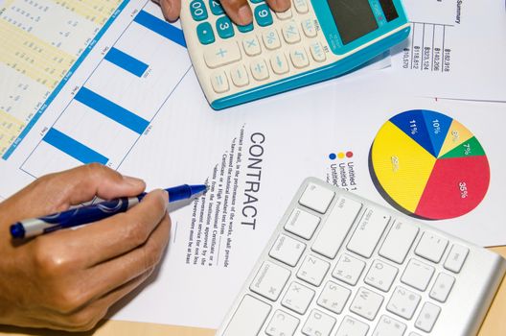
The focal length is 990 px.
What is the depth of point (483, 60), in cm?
73.7
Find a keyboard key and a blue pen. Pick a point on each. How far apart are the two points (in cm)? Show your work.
Keyboard key: at (334, 226), depth ≈ 65.0 cm
Blue pen: at (93, 213), depth ≈ 61.9 cm
Difference in the image plane ≈ 15.4 cm
Depth difference = 65.0 − 61.9 = 3.1 cm
Distance = √(difference in the image plane² + depth difference²) = √(15.4² + 3.1²) = 15.7 cm
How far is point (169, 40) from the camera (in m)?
0.761
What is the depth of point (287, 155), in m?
0.709
